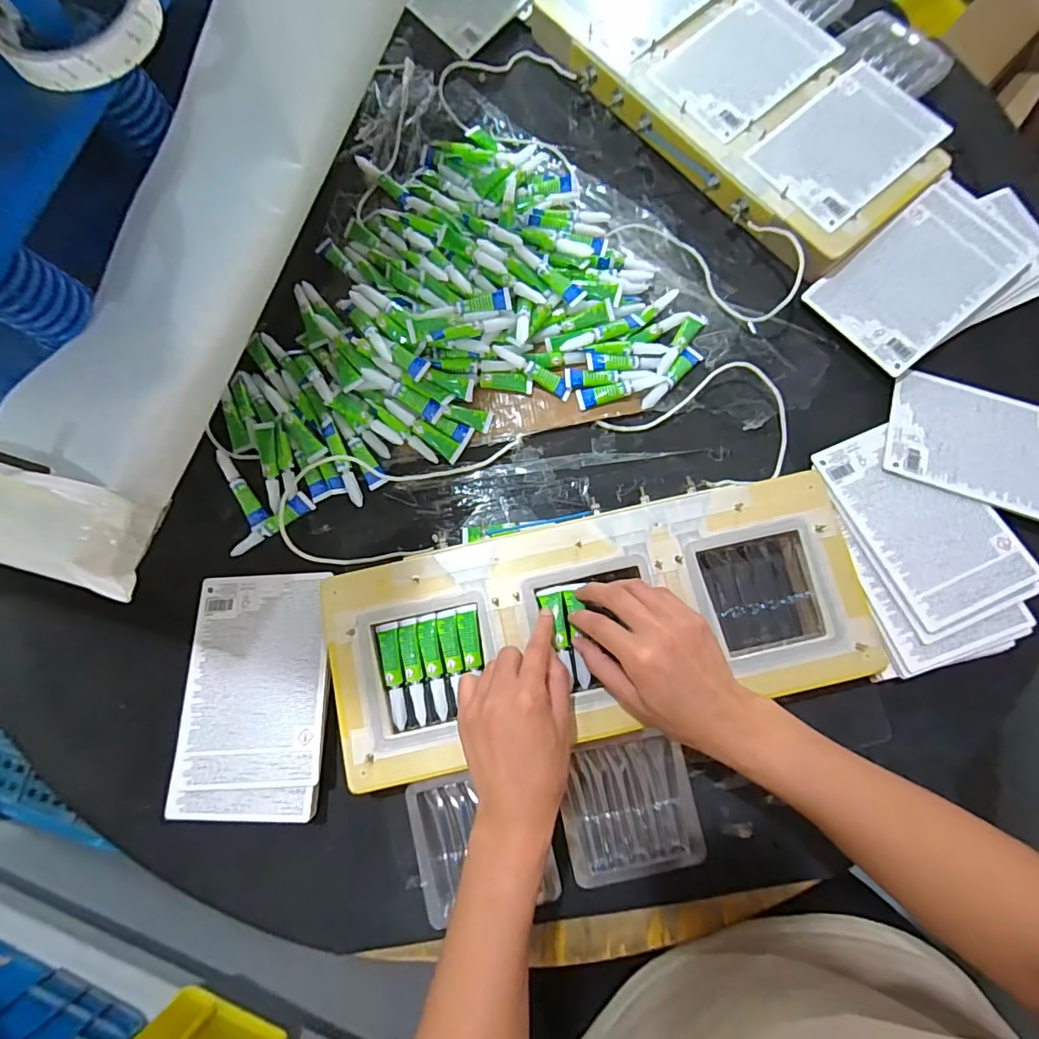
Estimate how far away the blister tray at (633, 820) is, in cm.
41.0
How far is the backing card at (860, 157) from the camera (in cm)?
49.8
